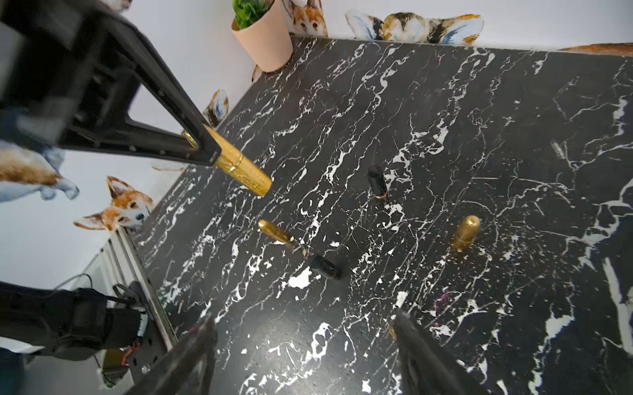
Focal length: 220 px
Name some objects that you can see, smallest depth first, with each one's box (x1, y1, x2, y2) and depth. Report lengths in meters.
- gold cap: [453, 215, 481, 252], 0.226 m
- gold cap: [258, 220, 290, 244], 0.343 m
- green potted plant: [232, 0, 292, 72], 0.515 m

